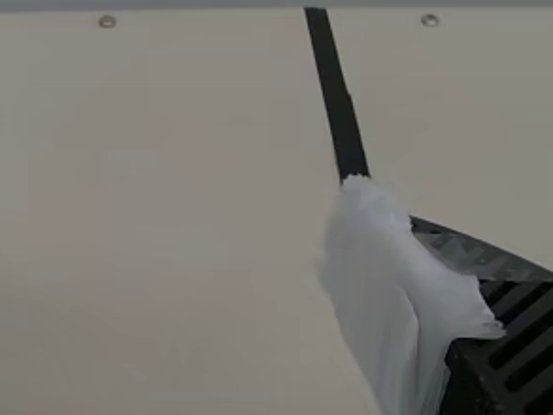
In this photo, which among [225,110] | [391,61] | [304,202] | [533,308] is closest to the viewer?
[533,308]

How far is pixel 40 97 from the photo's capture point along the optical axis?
527 mm

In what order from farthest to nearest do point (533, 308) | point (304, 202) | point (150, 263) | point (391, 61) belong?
point (391, 61), point (304, 202), point (150, 263), point (533, 308)

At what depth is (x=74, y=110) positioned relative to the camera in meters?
0.520

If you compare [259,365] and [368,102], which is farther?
[368,102]

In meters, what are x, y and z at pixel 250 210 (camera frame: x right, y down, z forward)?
(-0.018, 0.002, 0.472)

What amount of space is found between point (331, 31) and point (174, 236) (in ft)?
0.818

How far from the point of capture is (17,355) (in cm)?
38.2

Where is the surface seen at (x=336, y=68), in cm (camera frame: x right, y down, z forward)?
(4.3, -10.4, 58.0)

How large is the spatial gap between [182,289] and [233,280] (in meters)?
0.031

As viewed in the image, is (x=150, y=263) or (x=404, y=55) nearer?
(x=150, y=263)

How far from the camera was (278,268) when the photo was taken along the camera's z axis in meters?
0.442

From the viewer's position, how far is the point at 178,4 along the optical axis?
649 millimetres

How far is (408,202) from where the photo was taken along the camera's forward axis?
0.489 meters

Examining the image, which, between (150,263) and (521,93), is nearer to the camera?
(150,263)

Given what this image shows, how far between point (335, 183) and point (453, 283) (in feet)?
1.313

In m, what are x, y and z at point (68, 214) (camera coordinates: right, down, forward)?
(-0.131, 0.004, 0.454)

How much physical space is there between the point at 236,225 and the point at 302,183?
0.188ft

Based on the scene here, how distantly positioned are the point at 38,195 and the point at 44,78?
0.402 feet

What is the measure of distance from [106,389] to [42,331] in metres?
0.052

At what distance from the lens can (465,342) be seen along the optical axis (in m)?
0.089

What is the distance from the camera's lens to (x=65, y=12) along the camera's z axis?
23.75 inches

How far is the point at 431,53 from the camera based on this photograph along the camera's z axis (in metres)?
0.602
